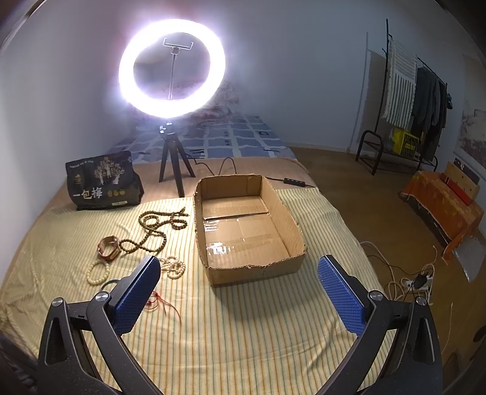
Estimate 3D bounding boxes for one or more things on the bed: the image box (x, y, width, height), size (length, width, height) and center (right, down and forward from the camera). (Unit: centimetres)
cardboard box: [194, 175, 112, 111]; [26.7, 18.5, 6.6]; [-0.2, 4.8, 37.8] cm

